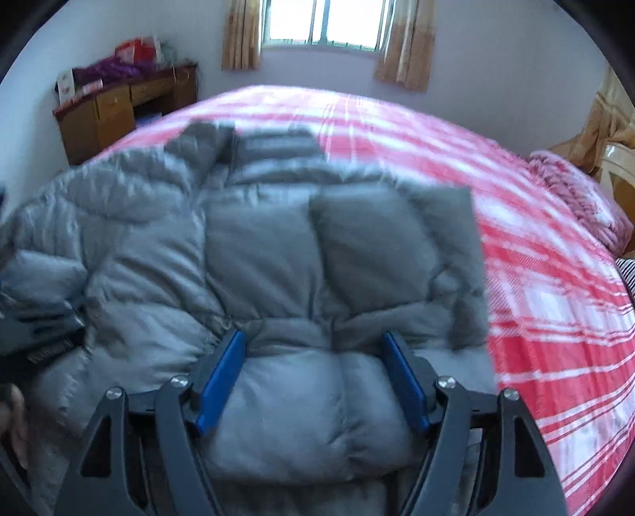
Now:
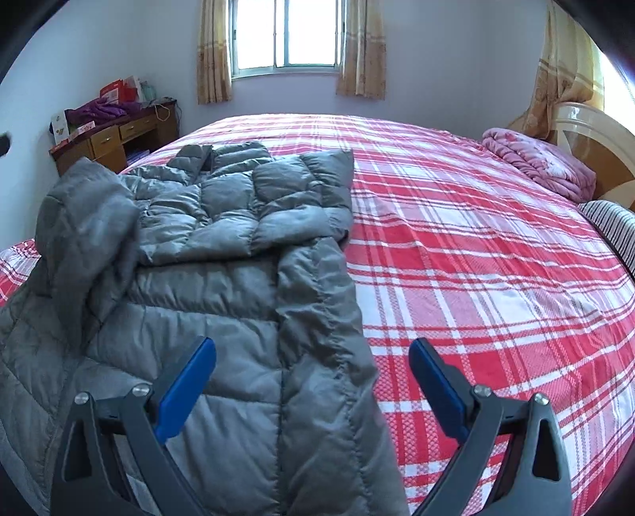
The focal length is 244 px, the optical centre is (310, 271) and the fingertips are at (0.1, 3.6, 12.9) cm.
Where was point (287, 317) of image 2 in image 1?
out of view
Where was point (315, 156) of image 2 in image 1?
[430, 200]
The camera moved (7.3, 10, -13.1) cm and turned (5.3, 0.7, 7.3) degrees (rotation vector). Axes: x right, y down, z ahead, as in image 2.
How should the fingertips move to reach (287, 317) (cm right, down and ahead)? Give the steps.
Match in image 1: out of view, so can't triangulate
Depth by eye ≈ 15.0 cm
Right of the camera = (x - centre x) * depth / focal length = (287 - 310) * 15.0 / 244 = -1.4 cm
Down from the camera = (y - centre y) * depth / focal length = (317 - 271) * 15.0 / 244 = 2.8 cm
From the fingertips = (right, down, depth) - fingertips = (-1.4, 2.8, 15.0) - (0.1, 3.6, 12.9) = (-1.5, -0.8, 2.1) cm
Would closing now pinch that exact spot? no
